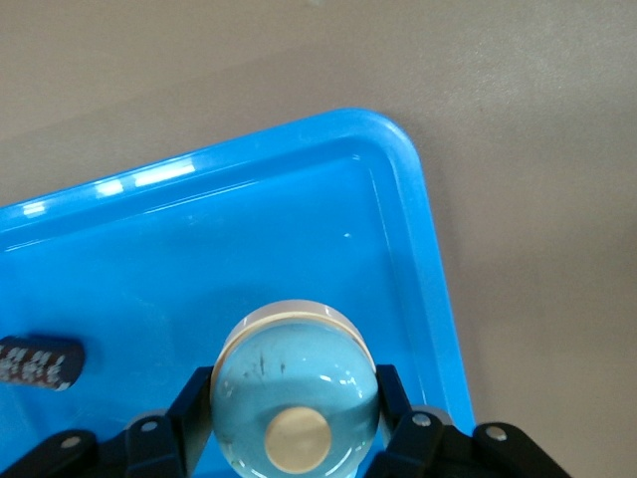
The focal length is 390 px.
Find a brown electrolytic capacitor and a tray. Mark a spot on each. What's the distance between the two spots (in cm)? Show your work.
Brown electrolytic capacitor: at (47, 362), depth ≈ 24.7 cm
Tray: at (140, 264), depth ≈ 24.5 cm
Offset in the image plane ≈ 8.9 cm
Depth offset = 24.7 − 24.5 = 0.2 cm
Distance = √(offset in the image plane² + depth offset²) = √(8.9² + 0.2²) = 8.9 cm
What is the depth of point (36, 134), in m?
0.236
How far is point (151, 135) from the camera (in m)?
0.230
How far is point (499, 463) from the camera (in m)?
0.093
